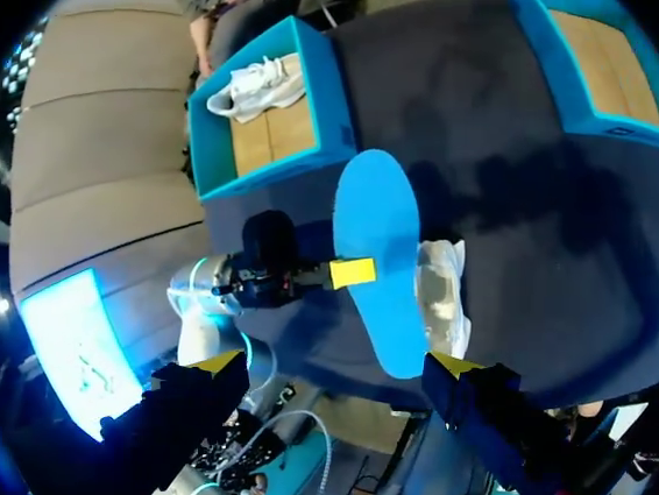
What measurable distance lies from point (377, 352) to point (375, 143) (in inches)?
14.60

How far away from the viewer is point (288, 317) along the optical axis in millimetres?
692

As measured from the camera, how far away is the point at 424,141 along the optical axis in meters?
0.390

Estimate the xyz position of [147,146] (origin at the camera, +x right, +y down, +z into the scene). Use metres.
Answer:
(-1.578, -0.913, 1.560)

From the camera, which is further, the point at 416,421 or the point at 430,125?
the point at 416,421

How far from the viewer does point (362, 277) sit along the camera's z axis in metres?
0.226

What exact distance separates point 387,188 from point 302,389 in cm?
197.1

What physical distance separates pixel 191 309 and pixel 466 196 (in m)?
0.505

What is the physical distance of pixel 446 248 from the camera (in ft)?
1.140

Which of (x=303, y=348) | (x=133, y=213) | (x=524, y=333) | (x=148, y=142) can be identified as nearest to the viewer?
(x=524, y=333)

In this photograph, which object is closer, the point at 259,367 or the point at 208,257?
the point at 208,257

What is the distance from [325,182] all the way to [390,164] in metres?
0.298

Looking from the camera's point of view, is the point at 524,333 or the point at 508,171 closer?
the point at 508,171

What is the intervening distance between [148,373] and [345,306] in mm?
1967

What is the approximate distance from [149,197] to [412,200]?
2.031 meters

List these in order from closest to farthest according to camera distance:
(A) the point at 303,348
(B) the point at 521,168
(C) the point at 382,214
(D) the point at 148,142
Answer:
(C) the point at 382,214 < (B) the point at 521,168 < (A) the point at 303,348 < (D) the point at 148,142

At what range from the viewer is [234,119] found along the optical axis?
1.970ft

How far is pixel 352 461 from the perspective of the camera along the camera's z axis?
173.1 cm

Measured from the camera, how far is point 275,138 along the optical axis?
547mm

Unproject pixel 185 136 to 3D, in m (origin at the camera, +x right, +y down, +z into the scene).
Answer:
(-1.382, -1.091, 1.898)

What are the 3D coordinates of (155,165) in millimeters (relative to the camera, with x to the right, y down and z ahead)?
(-1530, -748, 1677)

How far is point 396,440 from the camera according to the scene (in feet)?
5.364

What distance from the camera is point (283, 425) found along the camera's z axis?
123.4 cm
